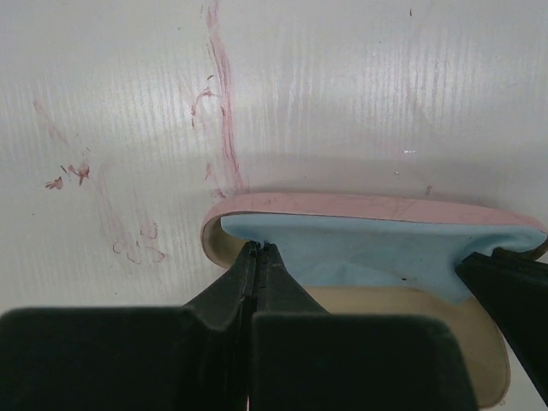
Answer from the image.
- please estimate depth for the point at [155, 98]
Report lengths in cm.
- Approximately 16.6 centimeters.
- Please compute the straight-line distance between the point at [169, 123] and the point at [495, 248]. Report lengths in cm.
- Roughly 16.6 centimeters.
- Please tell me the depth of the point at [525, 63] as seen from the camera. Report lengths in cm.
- I'd estimate 16.9 centimeters.
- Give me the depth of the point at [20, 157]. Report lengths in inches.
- I'd say 6.7 inches.
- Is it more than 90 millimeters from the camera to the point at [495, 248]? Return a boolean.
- true
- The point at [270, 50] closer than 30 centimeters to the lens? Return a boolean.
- true
